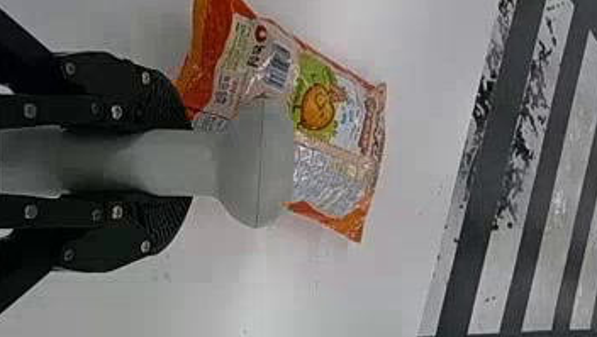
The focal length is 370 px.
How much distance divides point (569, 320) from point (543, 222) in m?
1.18

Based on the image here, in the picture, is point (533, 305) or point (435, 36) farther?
point (533, 305)

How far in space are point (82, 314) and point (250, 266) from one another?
13.9 centimetres

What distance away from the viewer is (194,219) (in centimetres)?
31.8

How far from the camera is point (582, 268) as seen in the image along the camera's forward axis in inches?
122.47

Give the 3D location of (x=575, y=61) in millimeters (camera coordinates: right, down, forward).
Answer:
(1984, -766, 2554)

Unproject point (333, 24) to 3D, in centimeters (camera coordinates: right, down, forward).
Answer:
(3.6, -15.1, 37.9)

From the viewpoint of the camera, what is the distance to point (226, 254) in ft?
1.11

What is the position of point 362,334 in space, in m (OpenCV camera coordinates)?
(0.079, 0.206, 0.458)

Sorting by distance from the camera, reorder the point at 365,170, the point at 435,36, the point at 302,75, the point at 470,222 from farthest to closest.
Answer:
the point at 470,222
the point at 435,36
the point at 365,170
the point at 302,75

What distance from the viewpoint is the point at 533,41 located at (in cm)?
217.5

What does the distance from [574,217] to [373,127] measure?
3313 millimetres

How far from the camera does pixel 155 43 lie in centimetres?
28.0

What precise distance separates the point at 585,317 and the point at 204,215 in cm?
421.2

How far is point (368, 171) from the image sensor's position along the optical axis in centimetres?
34.8

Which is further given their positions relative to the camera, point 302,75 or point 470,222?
point 470,222

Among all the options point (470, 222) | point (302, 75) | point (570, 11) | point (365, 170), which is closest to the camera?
point (302, 75)

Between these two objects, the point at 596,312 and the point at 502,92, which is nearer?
the point at 502,92

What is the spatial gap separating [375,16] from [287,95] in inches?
7.91

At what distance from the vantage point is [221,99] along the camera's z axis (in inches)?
10.52

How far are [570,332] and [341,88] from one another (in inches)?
153.06

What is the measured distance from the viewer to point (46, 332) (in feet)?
0.87

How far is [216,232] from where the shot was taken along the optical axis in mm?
331
